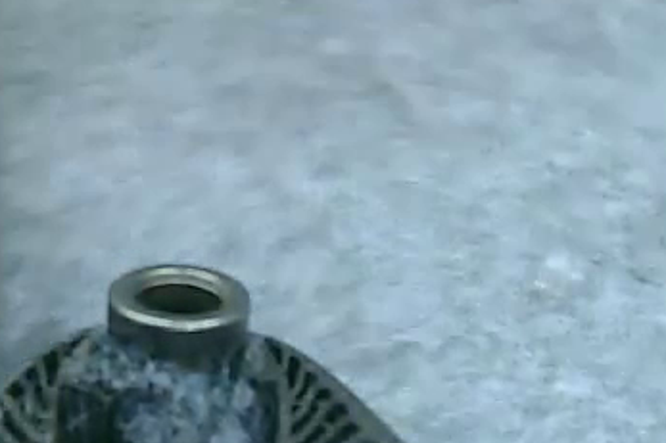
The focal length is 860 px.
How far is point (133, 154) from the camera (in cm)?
25.3
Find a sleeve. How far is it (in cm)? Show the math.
Position in the image: (179, 342)
Opposite edges: (100, 420), (253, 397)
Size in pixels = sqrt((253 - 100)**2 + (420 - 397)**2) = 155 px
Physical size ~ 1.9 cm
Depth = focal length * physical size / size in pixels = 860 * 1.9 / 155 = 10.5 cm
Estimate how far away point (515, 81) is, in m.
0.233
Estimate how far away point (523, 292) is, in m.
0.212
